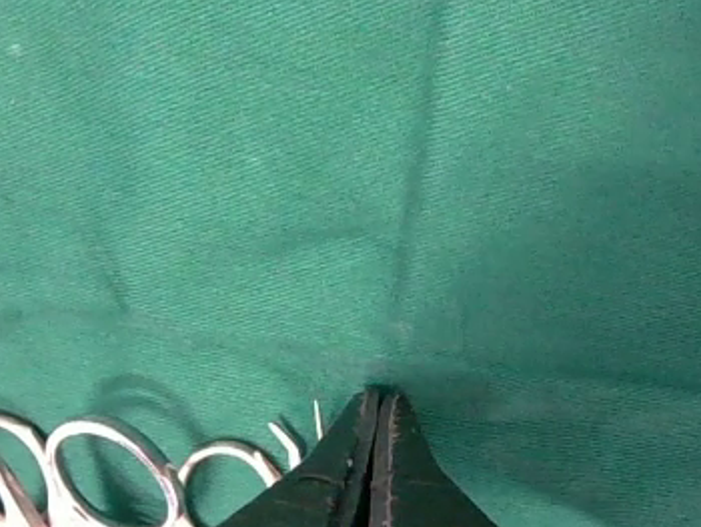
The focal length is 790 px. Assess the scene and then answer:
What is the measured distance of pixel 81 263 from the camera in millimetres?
151

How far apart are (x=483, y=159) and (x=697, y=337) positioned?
0.046m

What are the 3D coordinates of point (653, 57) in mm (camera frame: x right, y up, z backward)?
(44, 30, -112)

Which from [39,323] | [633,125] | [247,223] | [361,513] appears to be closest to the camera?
[361,513]

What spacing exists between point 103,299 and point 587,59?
0.319 ft

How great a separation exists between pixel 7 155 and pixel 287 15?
0.059 metres

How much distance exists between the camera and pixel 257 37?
0.415 ft

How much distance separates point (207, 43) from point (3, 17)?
3.6 cm

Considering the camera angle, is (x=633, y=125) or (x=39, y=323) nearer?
(x=633, y=125)

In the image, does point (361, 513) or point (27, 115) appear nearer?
point (361, 513)

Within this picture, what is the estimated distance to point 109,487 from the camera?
17.1cm

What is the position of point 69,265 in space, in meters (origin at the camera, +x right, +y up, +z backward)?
(-0.053, -0.001, -0.152)

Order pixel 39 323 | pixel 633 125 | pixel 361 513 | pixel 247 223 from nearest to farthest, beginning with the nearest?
1. pixel 361 513
2. pixel 633 125
3. pixel 247 223
4. pixel 39 323

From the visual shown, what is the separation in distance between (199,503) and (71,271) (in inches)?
2.18

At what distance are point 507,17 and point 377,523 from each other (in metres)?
0.074

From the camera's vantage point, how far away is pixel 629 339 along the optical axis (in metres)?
0.129

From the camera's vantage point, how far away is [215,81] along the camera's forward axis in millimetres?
131

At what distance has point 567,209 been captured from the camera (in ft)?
0.406

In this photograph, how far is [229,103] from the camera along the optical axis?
0.132 m

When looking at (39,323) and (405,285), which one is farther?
(39,323)

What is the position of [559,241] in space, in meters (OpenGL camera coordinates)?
(0.034, 0.004, -0.126)

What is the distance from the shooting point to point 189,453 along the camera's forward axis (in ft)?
0.533

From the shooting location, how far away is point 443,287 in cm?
13.4
